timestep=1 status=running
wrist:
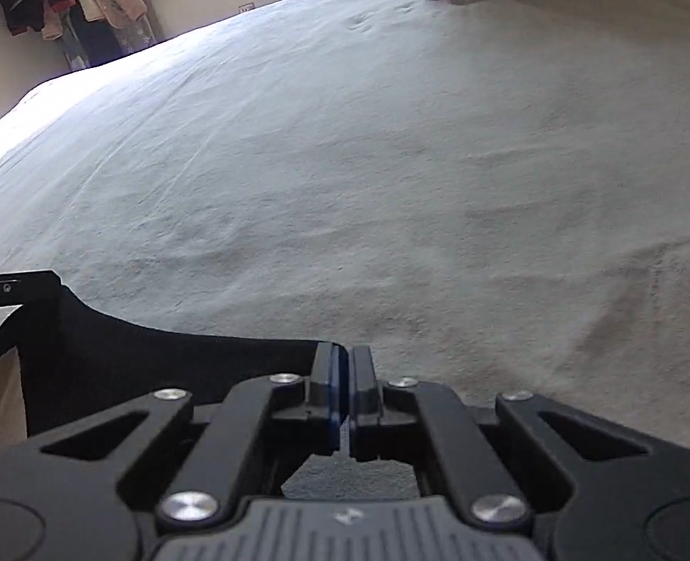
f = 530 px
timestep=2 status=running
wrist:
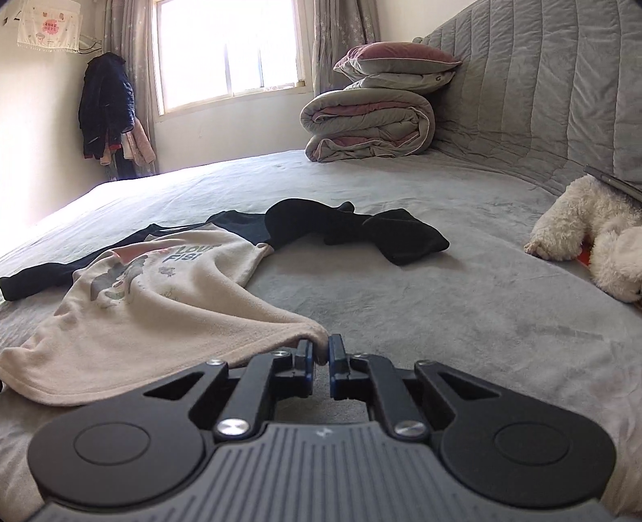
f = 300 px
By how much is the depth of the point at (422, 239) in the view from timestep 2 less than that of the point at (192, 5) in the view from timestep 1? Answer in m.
1.898

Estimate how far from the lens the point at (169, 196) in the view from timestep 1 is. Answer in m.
0.459

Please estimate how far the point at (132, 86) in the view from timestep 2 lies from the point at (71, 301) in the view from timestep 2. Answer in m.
2.828

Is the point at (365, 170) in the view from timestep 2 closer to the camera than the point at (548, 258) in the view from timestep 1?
No.

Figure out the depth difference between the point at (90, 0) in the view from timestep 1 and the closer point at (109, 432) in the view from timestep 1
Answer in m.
1.943

